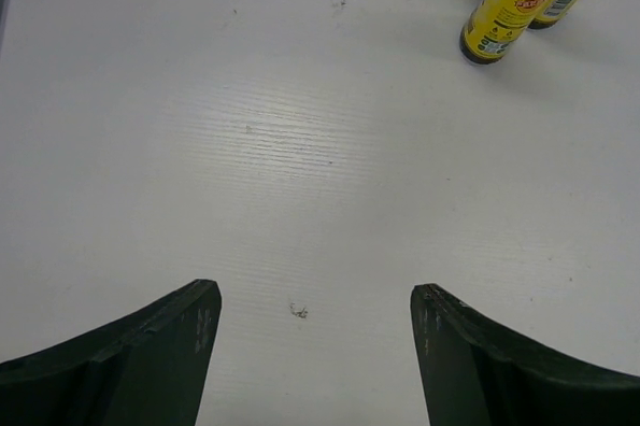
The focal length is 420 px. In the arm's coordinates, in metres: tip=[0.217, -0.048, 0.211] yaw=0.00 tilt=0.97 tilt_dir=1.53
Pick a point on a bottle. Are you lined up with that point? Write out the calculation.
Bottle: at (513, 1)
Spot straight below the gripper: (309, 283)
Gap right in the picture: about 0.139 m
Gap up in the picture: about 0.196 m
Picture right, in the arm's axes = (cos(yaw), sin(yaw)) = (cos(0.00), sin(0.00)) = (1.000, 0.000)
Picture up, in the arm's axes = (-sin(yaw), cos(yaw)) = (0.000, 1.000)
Move = gap right * picture right + gap up * picture up = 0.139 * (1.000, 0.000) + 0.196 * (0.000, 1.000) = (0.139, 0.196) m
Target = tip + move = (0.217, -0.048) + (0.139, 0.196) = (0.356, 0.148) m
Length of the move = sqrt(0.139^2 + 0.196^2) = 0.240 m
Lined up (within 0.02 m)? 0.240 >= 0.02, so no
